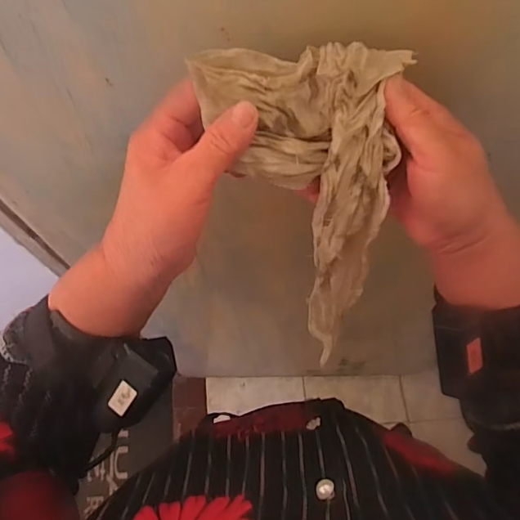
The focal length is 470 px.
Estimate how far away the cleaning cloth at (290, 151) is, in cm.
33.0
